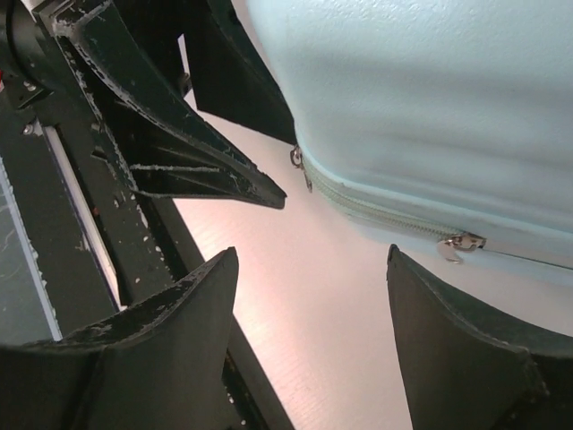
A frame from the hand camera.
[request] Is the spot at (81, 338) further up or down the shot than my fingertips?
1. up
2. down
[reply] 2
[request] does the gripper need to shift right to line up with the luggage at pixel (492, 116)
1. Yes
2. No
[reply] 1
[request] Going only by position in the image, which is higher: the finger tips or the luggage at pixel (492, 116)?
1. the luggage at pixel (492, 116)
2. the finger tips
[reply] 1
